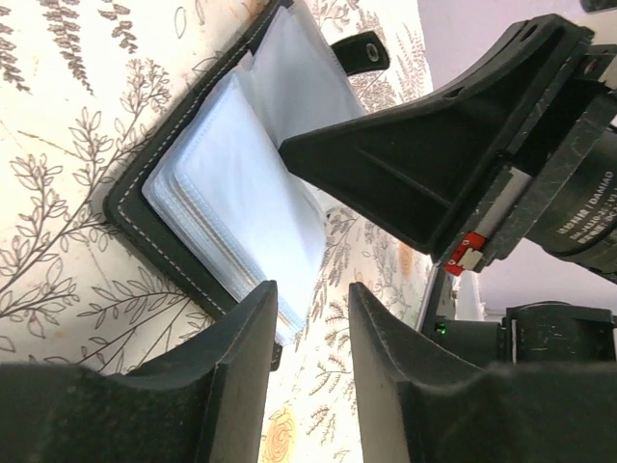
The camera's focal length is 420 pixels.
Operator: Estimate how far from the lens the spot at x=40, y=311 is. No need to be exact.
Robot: Around 4 in
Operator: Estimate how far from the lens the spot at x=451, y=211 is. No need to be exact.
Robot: Around 7 in
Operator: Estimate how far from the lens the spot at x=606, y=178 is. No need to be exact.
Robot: Around 6 in
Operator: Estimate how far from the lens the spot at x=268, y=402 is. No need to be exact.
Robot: Around 7 in
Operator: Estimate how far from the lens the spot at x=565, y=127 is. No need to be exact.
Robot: Around 6 in
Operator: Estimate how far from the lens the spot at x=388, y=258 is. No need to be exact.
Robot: Around 13 in
